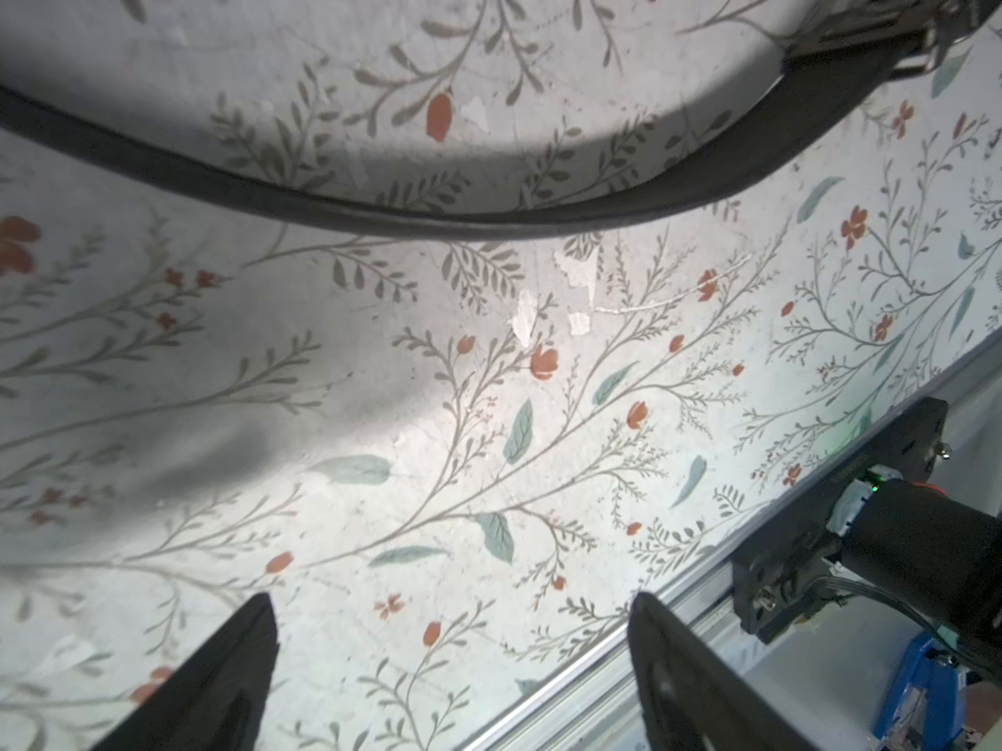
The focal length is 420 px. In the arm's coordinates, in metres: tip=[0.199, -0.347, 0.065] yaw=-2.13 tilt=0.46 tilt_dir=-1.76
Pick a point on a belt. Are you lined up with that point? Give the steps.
Belt: at (886, 40)
Spot straight below the gripper: (385, 492)
Offset right in the picture ≈ 0.155 m
Offset up in the picture ≈ 0.130 m
Picture right, in the arm's axes = (cos(yaw), sin(yaw)) = (cos(-2.13), sin(-2.13)) = (-0.531, -0.848)
Picture up, in the arm's axes = (-sin(yaw), cos(yaw)) = (0.848, -0.531)
Move = offset right × picture right + offset up × picture up = 0.155 × (-0.531, -0.848) + 0.130 × (0.848, -0.531) = (0.028, -0.200) m
Goal = tip + move = (0.199, -0.347) + (0.028, -0.200) = (0.227, -0.547) m
Length of the move = √(0.028² + (-0.200)²) = 0.202 m
Lined up (within 0.02 m)? 0.202 ≥ 0.02, so no
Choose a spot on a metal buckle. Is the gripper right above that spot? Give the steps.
Metal buckle: at (936, 22)
Spot straight below the gripper: (385, 492)
Offset right in the picture ≈ 0.163 m
Offset up in the picture ≈ 0.132 m
Picture right, in the arm's axes = (cos(yaw), sin(yaw)) = (cos(-2.13), sin(-2.13)) = (-0.531, -0.848)
Picture up, in the arm's axes = (-sin(yaw), cos(yaw)) = (0.848, -0.531)
Move = offset right × picture right + offset up × picture up = 0.163 × (-0.531, -0.848) + 0.132 × (0.848, -0.531) = (0.025, -0.208) m
Goal = tip + move = (0.199, -0.347) + (0.025, -0.208) = (0.224, -0.555) m
Length of the move = √(0.025² + (-0.208)²) = 0.209 m
Lined up (within 0.02 m)? 0.209 ≥ 0.02, so no
